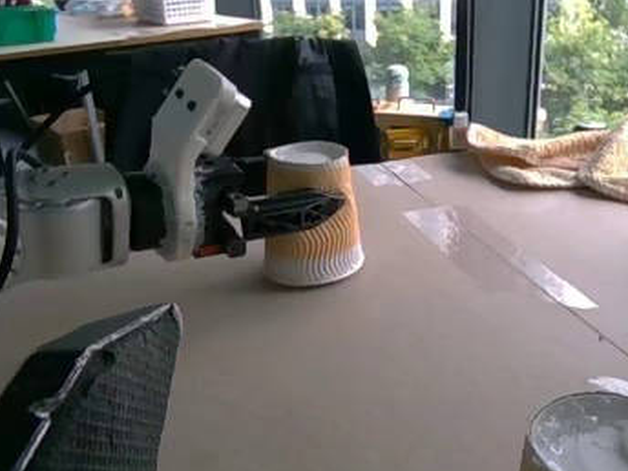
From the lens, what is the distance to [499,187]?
68.2cm

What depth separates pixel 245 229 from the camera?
46.1cm

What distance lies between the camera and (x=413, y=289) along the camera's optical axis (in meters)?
0.497

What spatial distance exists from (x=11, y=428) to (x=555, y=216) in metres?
0.587

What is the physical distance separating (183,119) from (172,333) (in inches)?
13.40

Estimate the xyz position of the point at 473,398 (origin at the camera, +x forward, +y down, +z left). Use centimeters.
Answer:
(37.7, 8.7, -8.5)

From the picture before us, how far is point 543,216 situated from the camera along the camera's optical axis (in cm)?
60.8

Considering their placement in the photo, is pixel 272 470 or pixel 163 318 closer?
pixel 163 318

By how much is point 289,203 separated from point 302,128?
0.658m

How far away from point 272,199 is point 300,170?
0.095 feet

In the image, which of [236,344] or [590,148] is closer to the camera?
[236,344]

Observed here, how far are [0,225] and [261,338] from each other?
16.1cm

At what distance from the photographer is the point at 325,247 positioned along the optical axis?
0.488 meters

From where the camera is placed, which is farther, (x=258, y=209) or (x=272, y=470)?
(x=258, y=209)

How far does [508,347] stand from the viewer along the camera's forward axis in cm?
42.1

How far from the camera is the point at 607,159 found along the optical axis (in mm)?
667

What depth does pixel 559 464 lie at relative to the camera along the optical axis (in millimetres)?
212

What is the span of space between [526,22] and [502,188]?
77.8cm

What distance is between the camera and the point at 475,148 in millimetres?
739

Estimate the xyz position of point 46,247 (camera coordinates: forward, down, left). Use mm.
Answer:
(396, 6, 142)

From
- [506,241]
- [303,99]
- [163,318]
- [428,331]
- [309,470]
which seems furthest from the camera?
[303,99]

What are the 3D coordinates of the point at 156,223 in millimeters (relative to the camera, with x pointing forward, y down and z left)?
(431, -7, 92)

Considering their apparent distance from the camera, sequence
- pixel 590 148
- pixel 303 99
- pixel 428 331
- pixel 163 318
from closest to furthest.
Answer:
1. pixel 163 318
2. pixel 428 331
3. pixel 590 148
4. pixel 303 99
